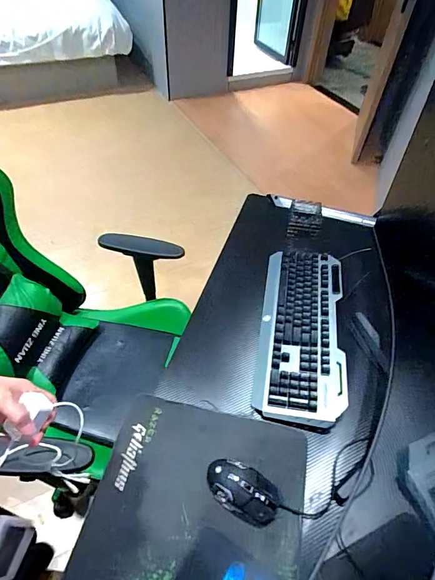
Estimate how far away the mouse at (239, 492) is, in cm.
59.7
